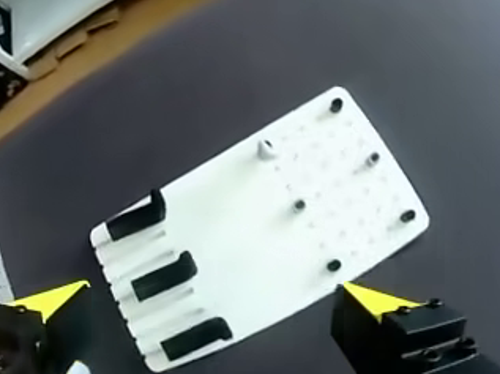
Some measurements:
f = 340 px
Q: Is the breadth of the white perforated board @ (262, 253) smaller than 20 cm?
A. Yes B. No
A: A
